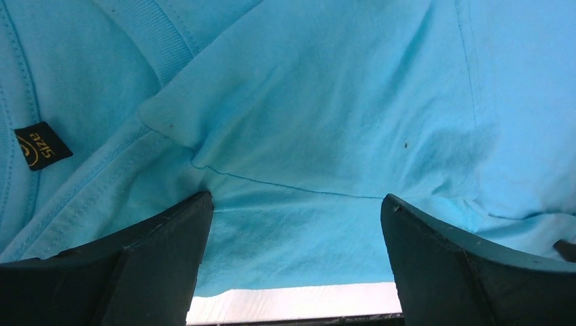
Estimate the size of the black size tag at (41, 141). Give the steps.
Real span ≈ 1.6 cm
Edges: (34, 124), (52, 164)
Span in pixels = √((52 − 34)² + (164 − 124)²) = 44 px
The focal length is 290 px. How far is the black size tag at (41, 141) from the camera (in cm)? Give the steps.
Distance = focal length × real span / span in pixels = 290 × 1.6 / 44 = 10.5 cm
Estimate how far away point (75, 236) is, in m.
0.13
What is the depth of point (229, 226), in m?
0.16
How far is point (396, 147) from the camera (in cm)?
18.6
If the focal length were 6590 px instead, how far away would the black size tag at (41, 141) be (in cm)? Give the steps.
Distance = focal length × real span / span in pixels = 6590 × 1.6 / 44 = 239.6 cm
